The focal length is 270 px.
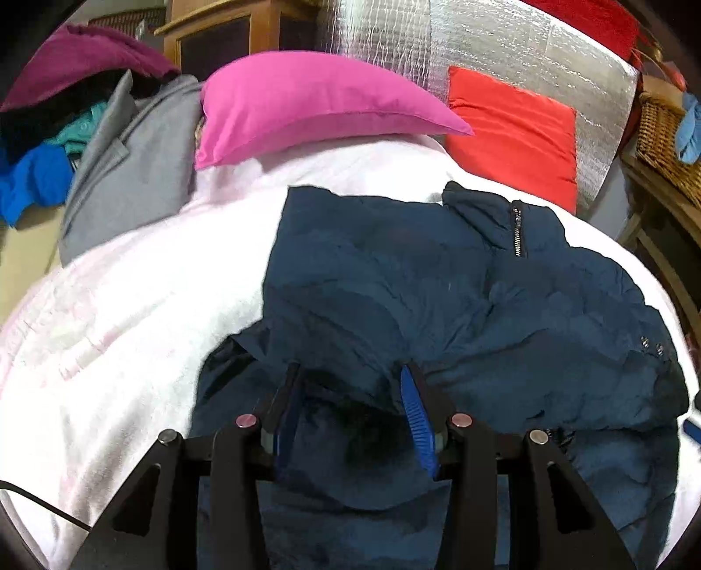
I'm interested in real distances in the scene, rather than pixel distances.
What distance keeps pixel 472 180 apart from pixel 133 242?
0.556 meters

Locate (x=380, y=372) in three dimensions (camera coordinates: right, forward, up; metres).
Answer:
(0.016, 0.135, -0.037)

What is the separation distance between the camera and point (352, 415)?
136 millimetres

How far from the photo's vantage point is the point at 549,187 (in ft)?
1.559

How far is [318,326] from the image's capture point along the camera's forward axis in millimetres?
151

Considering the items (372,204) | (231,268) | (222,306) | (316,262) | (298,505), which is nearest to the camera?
(298,505)

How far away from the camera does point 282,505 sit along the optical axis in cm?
10.3

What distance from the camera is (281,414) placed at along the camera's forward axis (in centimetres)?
8.0

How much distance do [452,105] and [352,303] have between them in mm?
691

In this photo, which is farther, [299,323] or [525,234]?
[525,234]

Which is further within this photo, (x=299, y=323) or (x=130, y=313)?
(x=130, y=313)

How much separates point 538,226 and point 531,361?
206mm

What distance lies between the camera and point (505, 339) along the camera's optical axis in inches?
5.44

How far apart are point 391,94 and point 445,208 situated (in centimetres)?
17.5

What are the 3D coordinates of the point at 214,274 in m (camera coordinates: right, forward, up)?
(-0.126, 0.226, 0.024)

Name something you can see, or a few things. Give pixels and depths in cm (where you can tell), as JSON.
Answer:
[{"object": "wicker basket", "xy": [666, 137]}, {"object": "white bed cover", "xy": [131, 307], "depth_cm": 19.2}, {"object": "silver foil panel", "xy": [504, 44]}, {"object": "red cushion", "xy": [517, 131], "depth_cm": 47.5}, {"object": "navy padded jacket", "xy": [439, 289], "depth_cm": 16.3}, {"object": "pink pillow", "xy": [315, 101], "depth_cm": 25.2}]

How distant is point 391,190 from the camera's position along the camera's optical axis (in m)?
0.357

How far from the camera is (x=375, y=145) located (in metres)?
0.358
